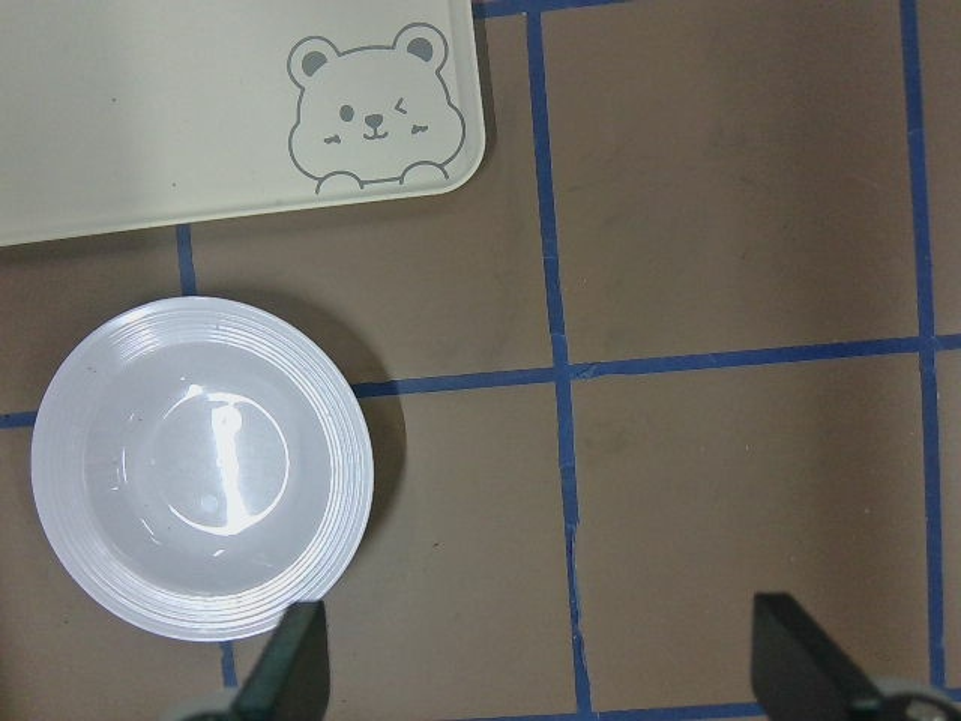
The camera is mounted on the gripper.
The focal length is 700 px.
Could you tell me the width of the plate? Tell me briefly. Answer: Maybe 22.3 centimeters.
